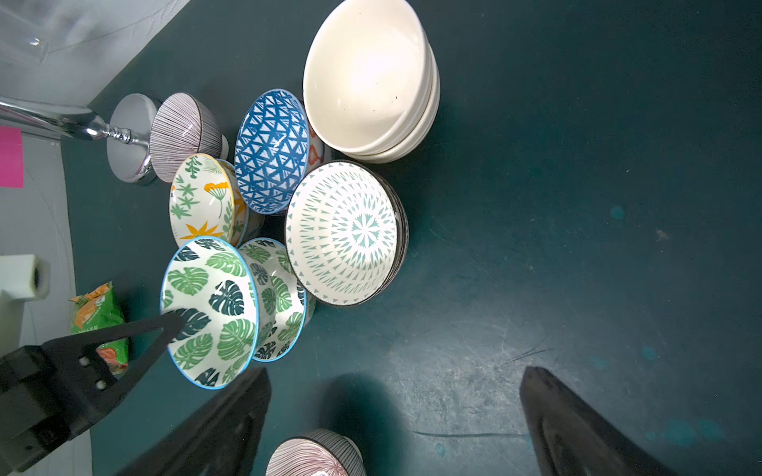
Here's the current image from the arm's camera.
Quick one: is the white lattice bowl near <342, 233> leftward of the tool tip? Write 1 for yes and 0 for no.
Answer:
1
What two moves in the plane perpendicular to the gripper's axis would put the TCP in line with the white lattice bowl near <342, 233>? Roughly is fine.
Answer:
You'd move 5 centimetres to the left and 4 centimetres down.
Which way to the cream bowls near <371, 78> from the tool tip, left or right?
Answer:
I'd say left.
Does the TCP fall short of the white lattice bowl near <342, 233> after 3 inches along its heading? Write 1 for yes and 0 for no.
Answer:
1
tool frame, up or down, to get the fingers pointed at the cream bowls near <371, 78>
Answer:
To aim directly at the cream bowls near <371, 78>, the end effector must shift, in its own frame, up.
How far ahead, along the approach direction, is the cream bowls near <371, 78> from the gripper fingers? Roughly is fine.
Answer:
Approximately 24 centimetres.
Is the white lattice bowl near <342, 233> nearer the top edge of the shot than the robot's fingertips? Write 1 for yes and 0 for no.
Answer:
1.
